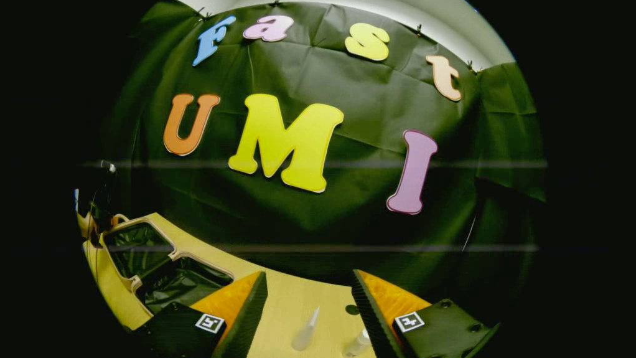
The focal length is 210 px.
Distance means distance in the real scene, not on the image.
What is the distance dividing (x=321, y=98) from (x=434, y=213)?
65.8 centimetres

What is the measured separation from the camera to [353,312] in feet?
1.833

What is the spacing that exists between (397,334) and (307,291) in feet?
2.305

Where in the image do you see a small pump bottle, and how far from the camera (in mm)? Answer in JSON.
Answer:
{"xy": [357, 344], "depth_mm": 316}

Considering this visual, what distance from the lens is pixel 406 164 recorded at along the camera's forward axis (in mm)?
677

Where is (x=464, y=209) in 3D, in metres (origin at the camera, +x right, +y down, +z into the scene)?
(0.666, 0.131, 0.743)

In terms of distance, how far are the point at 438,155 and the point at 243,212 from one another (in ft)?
2.637

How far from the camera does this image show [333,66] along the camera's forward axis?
2.299ft

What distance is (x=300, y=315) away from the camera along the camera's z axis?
48.9 centimetres

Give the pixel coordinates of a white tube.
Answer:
(304,332)

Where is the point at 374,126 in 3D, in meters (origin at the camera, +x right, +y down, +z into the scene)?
(0.200, -0.216, 0.688)

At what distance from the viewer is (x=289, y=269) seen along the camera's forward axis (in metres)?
0.766

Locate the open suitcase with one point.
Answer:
[160, 269]

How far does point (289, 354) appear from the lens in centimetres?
30.6

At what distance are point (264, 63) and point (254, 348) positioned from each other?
108.8cm

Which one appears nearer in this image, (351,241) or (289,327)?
(289,327)

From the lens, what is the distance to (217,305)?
0.080 m

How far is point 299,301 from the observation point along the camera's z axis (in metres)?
0.563
